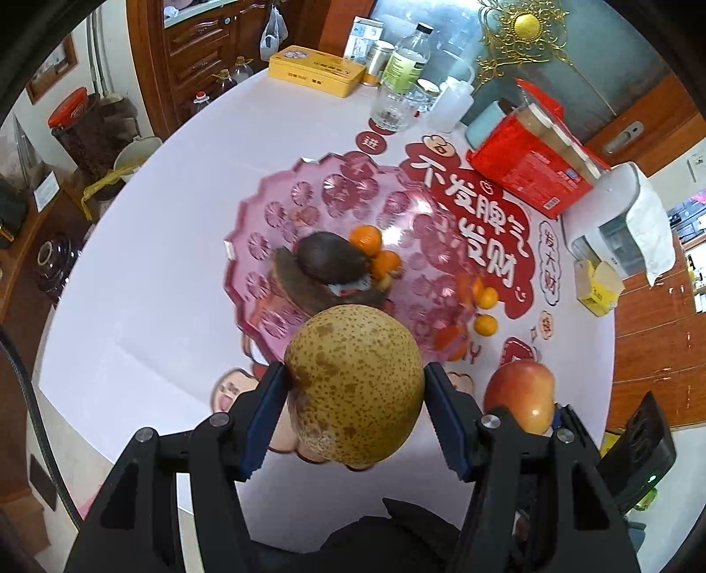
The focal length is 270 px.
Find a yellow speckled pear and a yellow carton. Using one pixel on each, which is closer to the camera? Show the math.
Yellow speckled pear: pixel (354, 362), depth ≈ 9.7 cm
Yellow carton: pixel (332, 74), depth ≈ 38.9 cm
Comparison: 9.7 < 38.9
Closer: yellow speckled pear
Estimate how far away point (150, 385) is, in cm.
23.8
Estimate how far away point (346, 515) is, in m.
0.258
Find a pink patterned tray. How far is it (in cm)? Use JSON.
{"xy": [336, 194], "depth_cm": 32.3}
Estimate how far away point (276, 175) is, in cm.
27.0
